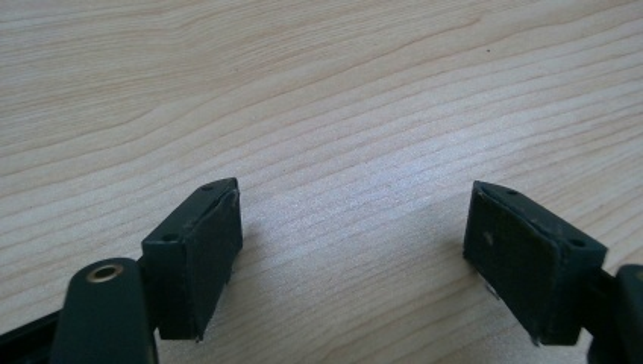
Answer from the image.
Q1. Say whether point (270, 116) sits closer to the lens than point (58, 294) does.
A1. No

Q2. please estimate depth for point (352, 102)
Reply in plain English.
A2. The camera's distance to point (352, 102) comes out to 13.7cm.

Q3. What's the depth of point (554, 131) in this frame? Reply in plain English.
A3. The distance from the camera to point (554, 131) is 13.1cm.

Q4. What's the camera's distance to point (420, 200)? Reply in plain English.
A4. From the viewpoint of this photo, point (420, 200) is 11.7cm away.

Q5. From point (420, 200), how far is point (352, 102)? Reply in plain English.
A5. Measured point to point, point (420, 200) and point (352, 102) are 5.0cm apart.

